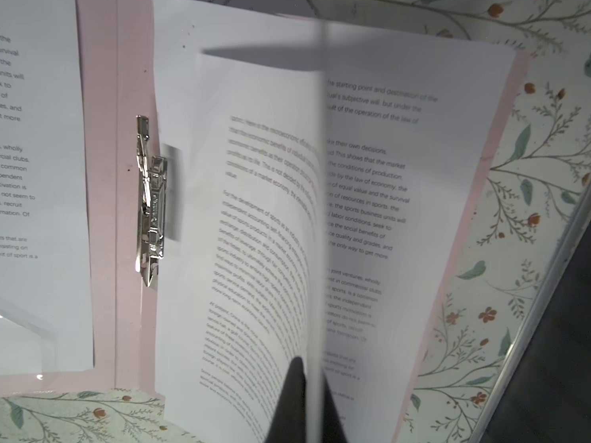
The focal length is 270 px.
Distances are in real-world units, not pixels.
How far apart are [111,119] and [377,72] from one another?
0.189m

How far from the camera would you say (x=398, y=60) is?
15.3cm

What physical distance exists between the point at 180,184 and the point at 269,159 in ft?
0.253

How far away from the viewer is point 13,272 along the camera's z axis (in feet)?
0.753

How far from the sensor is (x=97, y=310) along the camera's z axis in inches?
9.45

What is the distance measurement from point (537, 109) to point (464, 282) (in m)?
0.148

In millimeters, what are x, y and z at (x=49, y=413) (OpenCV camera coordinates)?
(-237, 174, 271)

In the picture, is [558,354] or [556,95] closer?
[556,95]

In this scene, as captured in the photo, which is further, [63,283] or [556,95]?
[63,283]

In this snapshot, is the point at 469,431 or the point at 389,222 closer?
the point at 389,222

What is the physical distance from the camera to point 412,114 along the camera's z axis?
159 mm

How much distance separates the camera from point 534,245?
0.771ft

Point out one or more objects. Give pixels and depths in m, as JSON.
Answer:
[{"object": "raised sheet", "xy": [261, 235], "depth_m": 0.180}]

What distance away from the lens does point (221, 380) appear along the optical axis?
0.224 metres

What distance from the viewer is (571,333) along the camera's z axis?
0.273 m

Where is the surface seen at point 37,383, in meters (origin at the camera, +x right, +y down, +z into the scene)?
(-0.239, 0.141, 0.260)

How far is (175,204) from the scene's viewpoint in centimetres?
20.6

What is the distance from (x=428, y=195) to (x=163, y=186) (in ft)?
0.606
